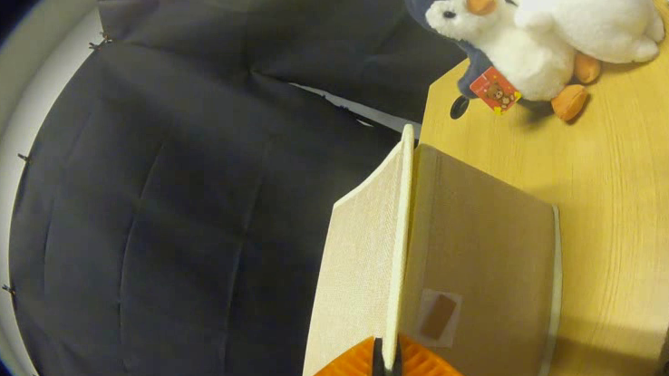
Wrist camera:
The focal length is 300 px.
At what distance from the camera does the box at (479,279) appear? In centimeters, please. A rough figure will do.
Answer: 17 cm
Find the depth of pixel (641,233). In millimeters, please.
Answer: 134 mm
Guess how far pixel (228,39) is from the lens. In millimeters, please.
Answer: 800 mm
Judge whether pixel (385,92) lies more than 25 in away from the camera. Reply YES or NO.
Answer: YES
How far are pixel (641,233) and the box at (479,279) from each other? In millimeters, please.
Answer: 149 mm
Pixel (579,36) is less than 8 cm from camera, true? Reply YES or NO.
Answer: NO
